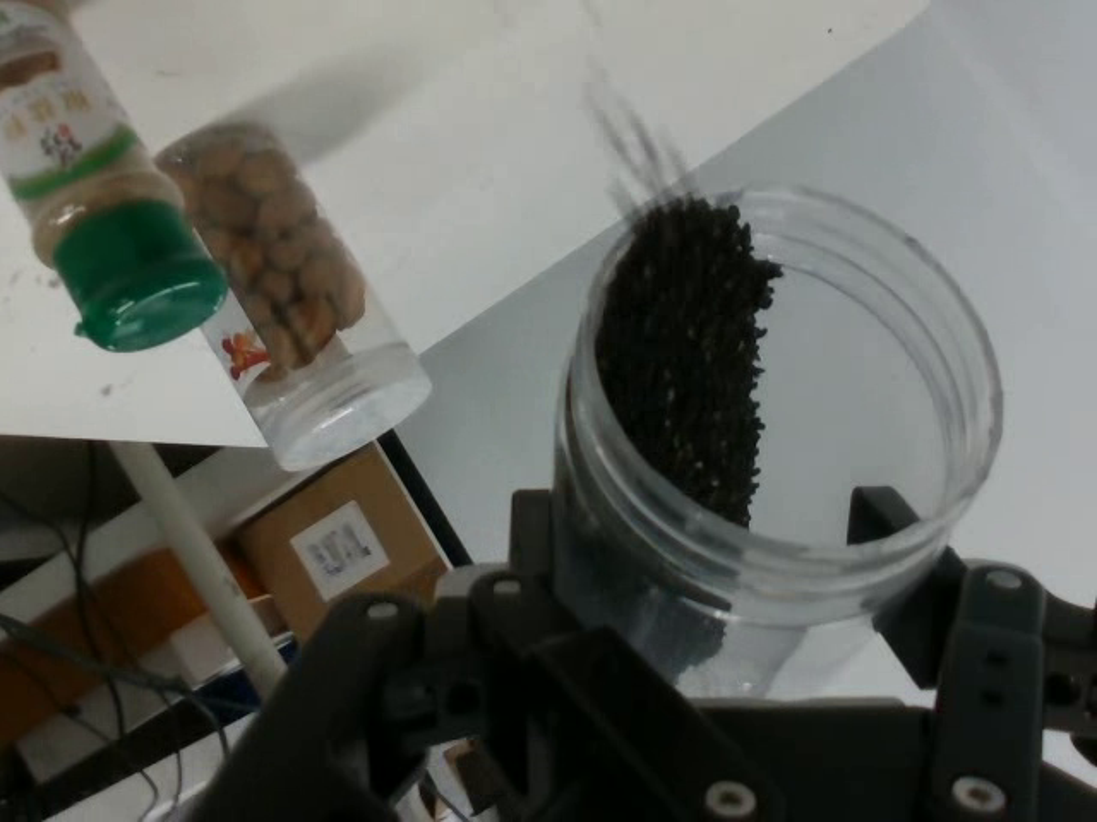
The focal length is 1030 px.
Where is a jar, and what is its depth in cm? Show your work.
Location: (326, 375)
Edge pixels: (189, 135), (366, 442)
Span in pixels = √((366 - 189)² + (442 - 135)²) = 354 px
Real span ≈ 13.0 cm
Distance = focal length · real span / span in pixels = 1030 · 13.0 / 354 = 37.8 cm
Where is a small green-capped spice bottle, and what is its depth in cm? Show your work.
Location: (143, 281)
Edge pixels: (20, 205), (140, 142)
Span in pixels = √((140 - 20)² + (205 - 142)²) = 136 px
Real span ≈ 3.2 cm
Distance = focal length · real span / span in pixels = 1030 · 3.2 / 136 = 24.2 cm
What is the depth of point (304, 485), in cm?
137.7
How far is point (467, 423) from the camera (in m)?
1.142
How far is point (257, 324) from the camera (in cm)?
37.1
